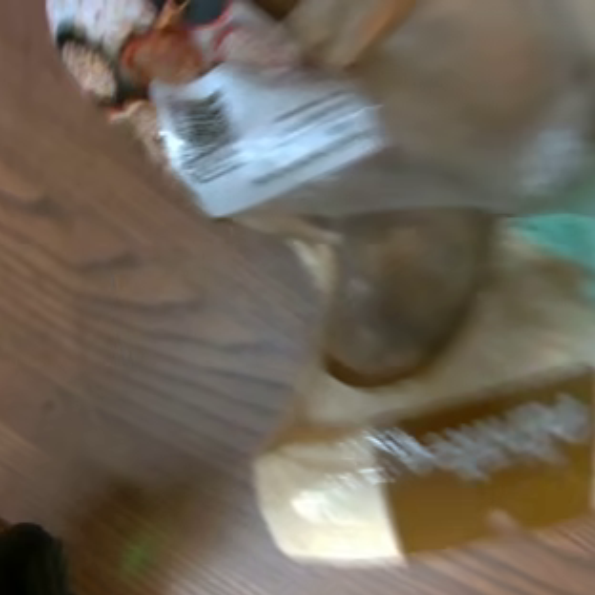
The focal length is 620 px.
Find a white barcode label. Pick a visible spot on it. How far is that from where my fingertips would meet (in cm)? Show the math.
Where the fingertips would meet: pixel (351, 564), depth ≈ 9.5 cm
White barcode label: pixel (264, 132), depth ≈ 16.1 cm
Ahead = object depth - fingertip depth = 16.1 - 9.5 = 6.6 cm
Right of the fingertips ≈ -2.3 cm
Down from the fingertips ≈ -8.9 cm
Distance = √(ahead² + right² + down²) = √(6.6² + (-2.3)² + (-8.9)²) = 11.3 cm
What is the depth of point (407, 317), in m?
0.194
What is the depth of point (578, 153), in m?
0.174
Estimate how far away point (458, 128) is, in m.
0.180
